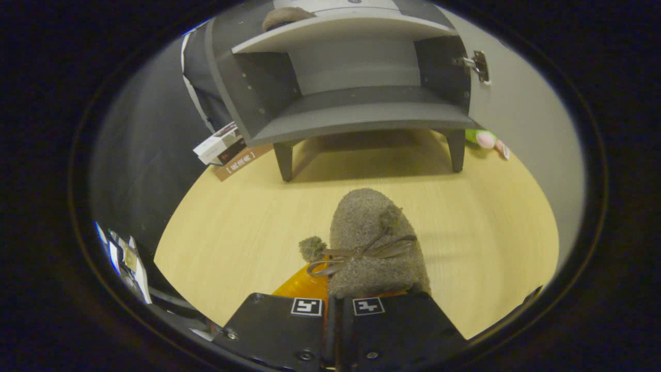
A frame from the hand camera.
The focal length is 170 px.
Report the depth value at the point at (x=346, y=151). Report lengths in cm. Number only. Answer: 38.2
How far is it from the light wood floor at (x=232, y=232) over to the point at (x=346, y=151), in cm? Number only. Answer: 31.8
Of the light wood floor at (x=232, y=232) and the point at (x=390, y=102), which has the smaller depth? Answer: point at (x=390, y=102)
